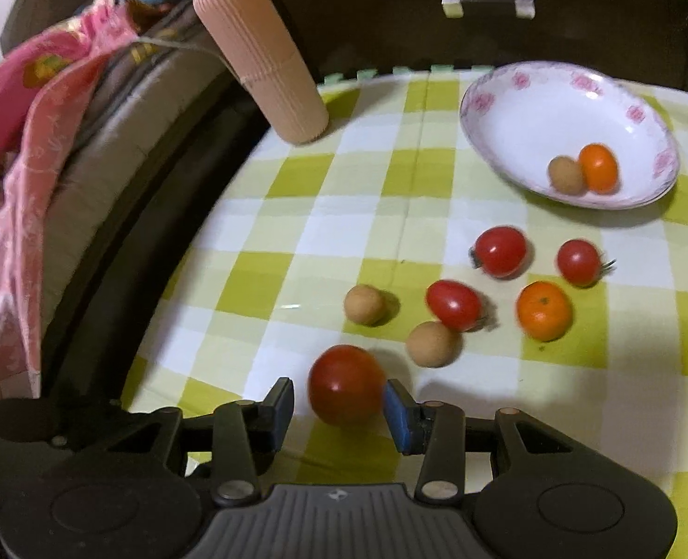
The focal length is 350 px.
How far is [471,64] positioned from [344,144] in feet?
0.592

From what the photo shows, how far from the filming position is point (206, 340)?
0.826 ft

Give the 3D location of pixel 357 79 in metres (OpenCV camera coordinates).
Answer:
(0.018, -0.241, 0.369)

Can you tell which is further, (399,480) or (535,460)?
(399,480)

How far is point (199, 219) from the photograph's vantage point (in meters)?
0.330

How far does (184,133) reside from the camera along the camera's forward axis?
318 mm

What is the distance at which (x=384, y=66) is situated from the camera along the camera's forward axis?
0.361m

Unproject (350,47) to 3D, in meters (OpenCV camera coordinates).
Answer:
(0.009, -0.280, 0.349)

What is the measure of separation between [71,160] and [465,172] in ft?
1.075

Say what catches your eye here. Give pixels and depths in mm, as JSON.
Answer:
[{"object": "brown fruit", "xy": [433, 350], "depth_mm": 178}, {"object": "big tomato", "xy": [346, 385], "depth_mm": 147}, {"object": "flowered plate", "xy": [521, 99], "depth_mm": 254}]

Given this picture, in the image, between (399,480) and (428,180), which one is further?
(428,180)

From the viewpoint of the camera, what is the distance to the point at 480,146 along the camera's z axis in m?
0.221

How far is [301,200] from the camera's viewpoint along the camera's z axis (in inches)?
11.56

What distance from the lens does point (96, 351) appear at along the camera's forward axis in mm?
245

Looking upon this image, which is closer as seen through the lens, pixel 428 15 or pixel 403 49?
pixel 428 15

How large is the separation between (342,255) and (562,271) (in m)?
0.151

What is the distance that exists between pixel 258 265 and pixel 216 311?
0.050 m

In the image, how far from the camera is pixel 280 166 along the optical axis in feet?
1.080
